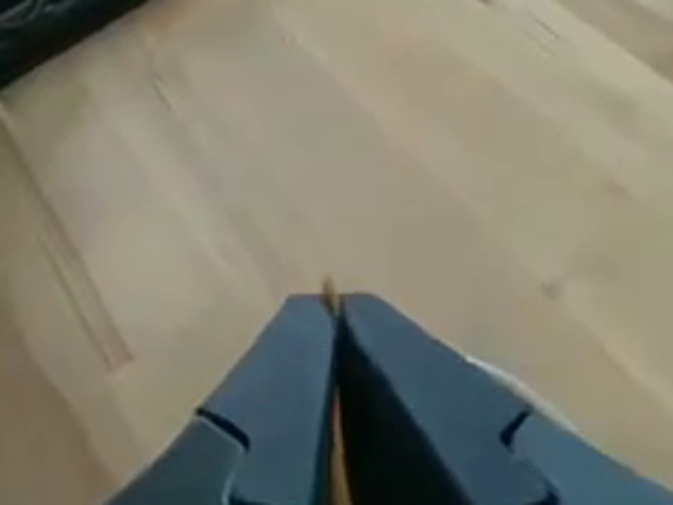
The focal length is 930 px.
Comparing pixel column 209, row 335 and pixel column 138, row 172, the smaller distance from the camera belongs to pixel column 209, row 335.
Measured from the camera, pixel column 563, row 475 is 66 mm away.
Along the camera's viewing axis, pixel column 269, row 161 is 355 mm out.
